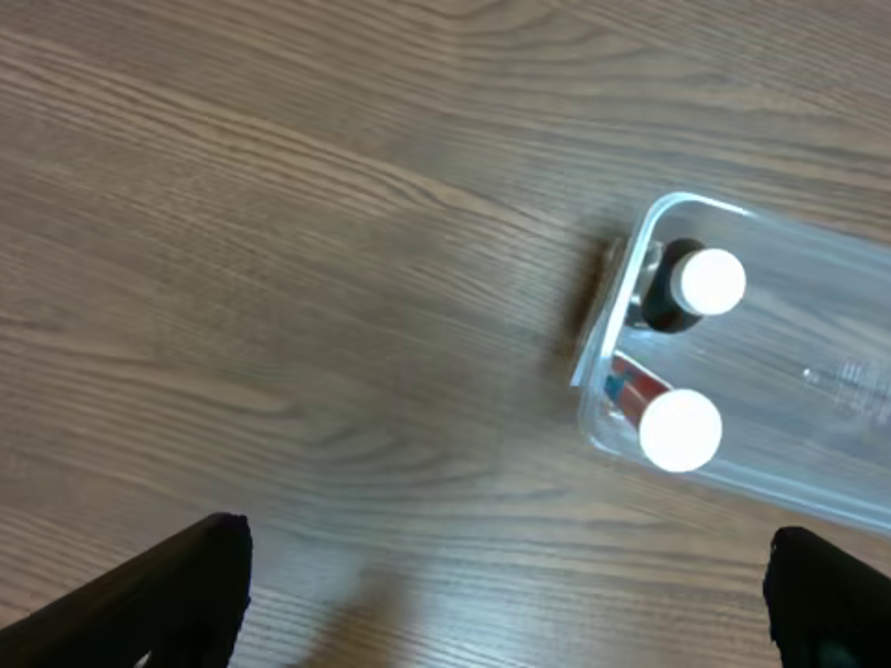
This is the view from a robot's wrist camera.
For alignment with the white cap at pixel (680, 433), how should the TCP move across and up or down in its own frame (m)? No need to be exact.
right: 0.07 m, down: 0.07 m
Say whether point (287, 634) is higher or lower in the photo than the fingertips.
lower
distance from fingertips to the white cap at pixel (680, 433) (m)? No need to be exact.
0.17 m
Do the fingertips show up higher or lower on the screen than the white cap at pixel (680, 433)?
lower
